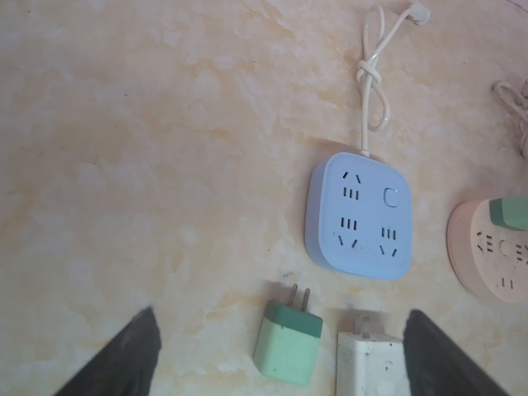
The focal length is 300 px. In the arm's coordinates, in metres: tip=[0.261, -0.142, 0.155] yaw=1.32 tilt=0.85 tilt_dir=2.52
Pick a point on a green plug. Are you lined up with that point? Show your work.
Green plug: at (527, 212)
Spot straight below the gripper: (201, 289)
Error right in the image ≈ 0.297 m
Error up in the image ≈ 0.058 m
Image right, in the arm's axes = (cos(yaw), sin(yaw)) = (cos(1.32), sin(1.32)) = (0.248, 0.969)
Image up, in the arm's axes = (-sin(yaw), cos(yaw)) = (-0.969, 0.248)
Move = error right * image right + error up * image up = 0.297 * (0.248, 0.969) + 0.058 * (-0.969, 0.248) = (0.017, 0.302) m
New position = tip + move = (0.261, -0.142) + (0.017, 0.302) = (0.278, 0.160) m
Distance to move = sqrt(0.017^2 + 0.302^2) = 0.302 m
Lined up (within 0.02 m)? 0.302 >= 0.02, so no
